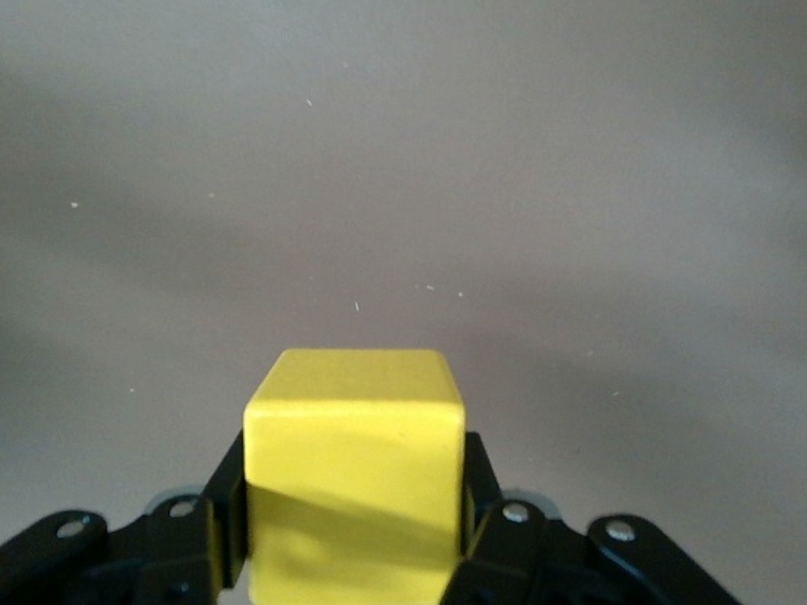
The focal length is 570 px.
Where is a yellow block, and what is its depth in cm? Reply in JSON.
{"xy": [355, 432], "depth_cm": 12.6}
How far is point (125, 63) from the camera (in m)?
0.384
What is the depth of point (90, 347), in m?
0.433
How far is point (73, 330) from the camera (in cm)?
43.2
